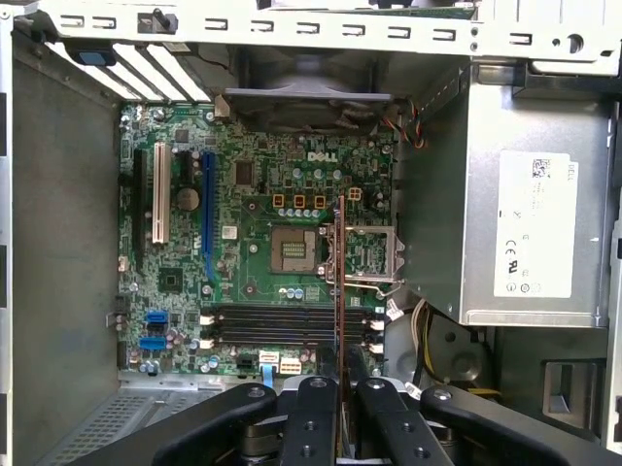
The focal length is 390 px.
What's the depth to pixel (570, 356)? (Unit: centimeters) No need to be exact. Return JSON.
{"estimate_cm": 24}
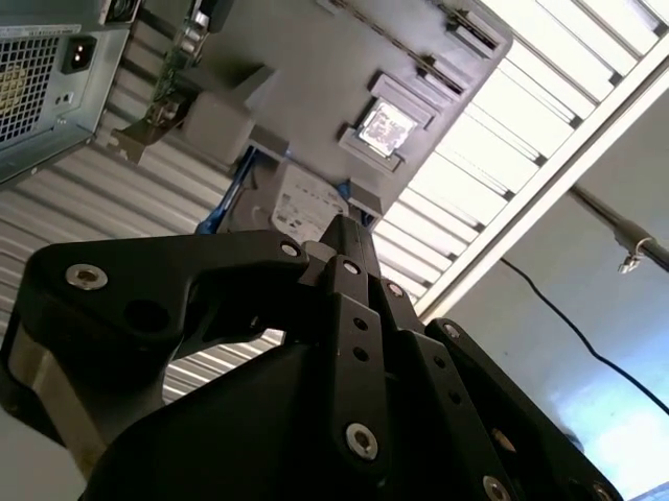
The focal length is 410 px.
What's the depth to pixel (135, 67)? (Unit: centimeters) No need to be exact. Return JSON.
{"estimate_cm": 32}
